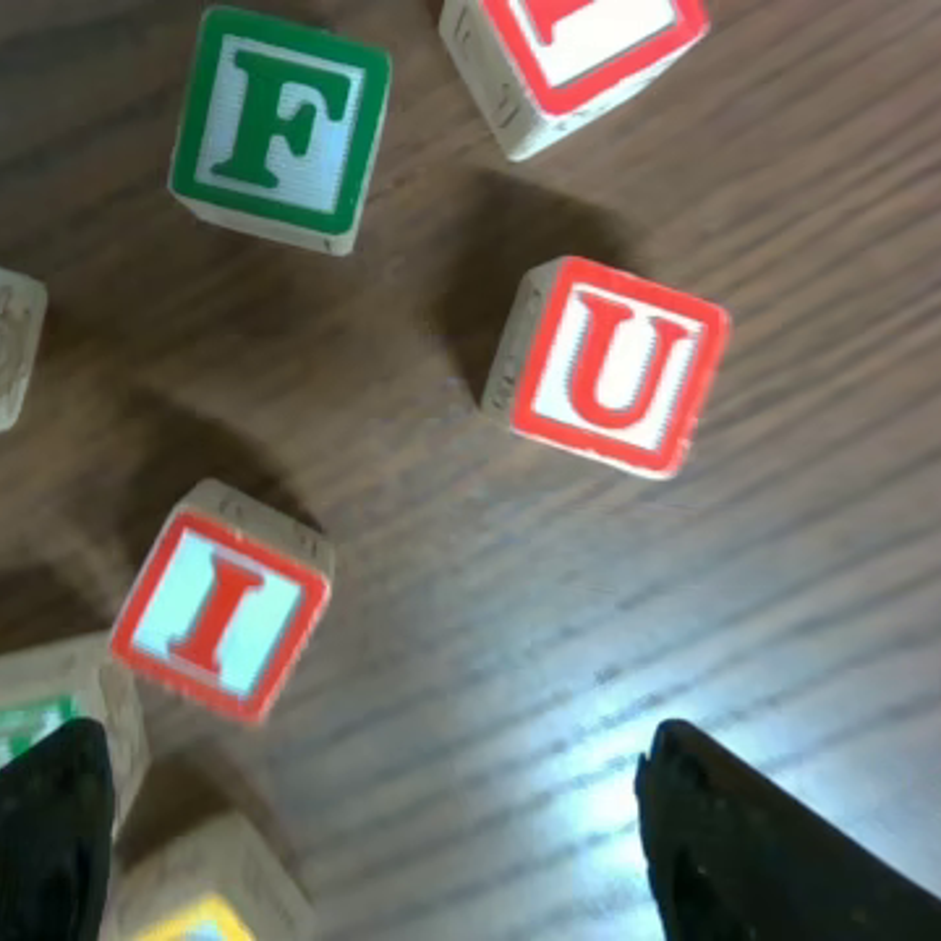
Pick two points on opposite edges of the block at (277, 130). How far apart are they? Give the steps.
Real size ≈ 3.0 cm
Opposite edges: (184, 108), (374, 153)
Size in pixels = √((374 − 184)² + (153 − 108)²) = 195 px
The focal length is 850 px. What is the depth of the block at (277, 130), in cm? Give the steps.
Distance from the camera = focal length × real size / size in pixels = 850 × 3.0 / 195 = 13.1 cm
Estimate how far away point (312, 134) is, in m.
0.133
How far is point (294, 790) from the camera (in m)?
0.180
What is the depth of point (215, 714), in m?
0.177
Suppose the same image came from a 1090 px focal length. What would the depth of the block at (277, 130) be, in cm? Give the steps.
Distance from the camera = focal length × real size / size in pixels = 1090 × 3.0 / 195 = 16.8 cm
